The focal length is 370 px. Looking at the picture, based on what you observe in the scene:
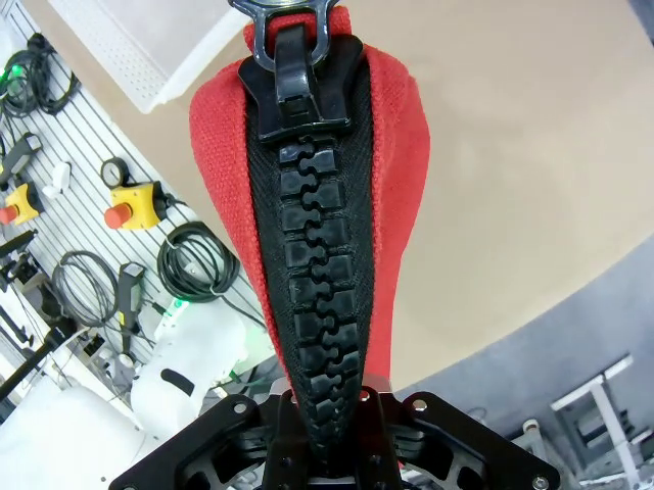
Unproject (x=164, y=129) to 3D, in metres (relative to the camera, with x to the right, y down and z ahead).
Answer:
(-0.203, -0.154, 0.414)

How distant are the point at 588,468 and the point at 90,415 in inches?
79.26

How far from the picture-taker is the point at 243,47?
35.6cm

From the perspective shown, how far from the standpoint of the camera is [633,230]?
0.36 meters

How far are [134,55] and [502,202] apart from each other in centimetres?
46.4

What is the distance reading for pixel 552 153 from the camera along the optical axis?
1.138 feet

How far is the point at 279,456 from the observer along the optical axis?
0.08 metres

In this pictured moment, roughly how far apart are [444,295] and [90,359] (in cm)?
84.3

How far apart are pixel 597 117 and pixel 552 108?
6.1 cm

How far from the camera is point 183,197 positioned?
0.45m

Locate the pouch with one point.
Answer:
[400, 154]

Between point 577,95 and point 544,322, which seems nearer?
point 577,95

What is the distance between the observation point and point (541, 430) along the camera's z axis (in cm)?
167.3

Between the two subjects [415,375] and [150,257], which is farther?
[150,257]

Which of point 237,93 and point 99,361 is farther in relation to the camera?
point 99,361

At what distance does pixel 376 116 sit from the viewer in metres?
0.08

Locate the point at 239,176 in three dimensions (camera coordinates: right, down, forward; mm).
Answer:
(-19, -16, 76)

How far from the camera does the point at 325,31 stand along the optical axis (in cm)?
7.8
